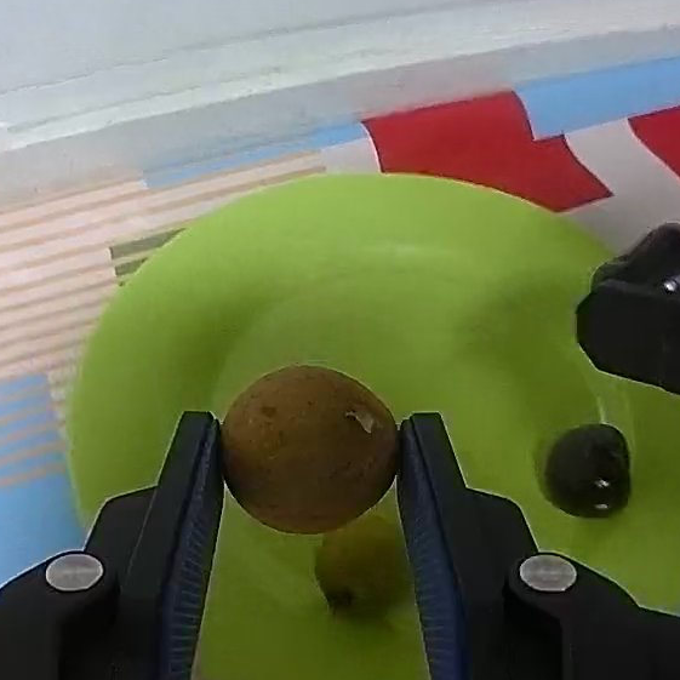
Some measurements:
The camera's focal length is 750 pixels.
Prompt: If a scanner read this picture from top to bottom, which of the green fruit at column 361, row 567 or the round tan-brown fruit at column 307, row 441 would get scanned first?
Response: the round tan-brown fruit

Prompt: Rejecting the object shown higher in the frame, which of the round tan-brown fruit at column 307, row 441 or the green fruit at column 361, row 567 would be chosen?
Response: the green fruit

